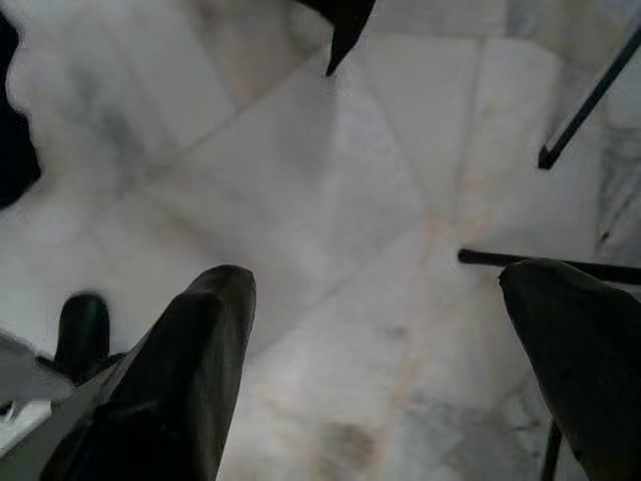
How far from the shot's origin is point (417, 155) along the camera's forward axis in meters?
0.640

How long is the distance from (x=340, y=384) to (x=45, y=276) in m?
0.482

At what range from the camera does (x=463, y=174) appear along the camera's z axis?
2.110 feet

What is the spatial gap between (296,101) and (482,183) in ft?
1.052

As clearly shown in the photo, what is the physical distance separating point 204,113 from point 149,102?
8.5 centimetres

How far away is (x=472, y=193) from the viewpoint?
64.3cm

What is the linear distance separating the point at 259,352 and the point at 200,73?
440 mm

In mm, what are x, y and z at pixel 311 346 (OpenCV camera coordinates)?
(-11, 174, 633)

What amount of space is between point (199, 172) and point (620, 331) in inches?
24.15

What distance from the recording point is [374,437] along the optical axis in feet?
2.082

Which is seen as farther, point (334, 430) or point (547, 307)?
point (334, 430)

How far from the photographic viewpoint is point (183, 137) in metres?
0.620

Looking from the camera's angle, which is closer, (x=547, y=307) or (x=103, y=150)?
(x=547, y=307)

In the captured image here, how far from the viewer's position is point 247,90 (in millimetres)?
624

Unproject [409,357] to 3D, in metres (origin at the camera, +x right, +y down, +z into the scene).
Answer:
(0.141, 0.192, 0.635)

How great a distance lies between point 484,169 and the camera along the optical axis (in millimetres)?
644

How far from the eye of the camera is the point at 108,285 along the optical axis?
0.613m

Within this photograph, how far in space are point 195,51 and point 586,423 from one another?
675 millimetres

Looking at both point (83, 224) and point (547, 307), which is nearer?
point (547, 307)

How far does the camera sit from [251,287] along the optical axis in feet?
0.335

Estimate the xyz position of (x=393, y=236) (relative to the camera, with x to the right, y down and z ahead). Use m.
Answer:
(0.116, 0.003, 0.637)
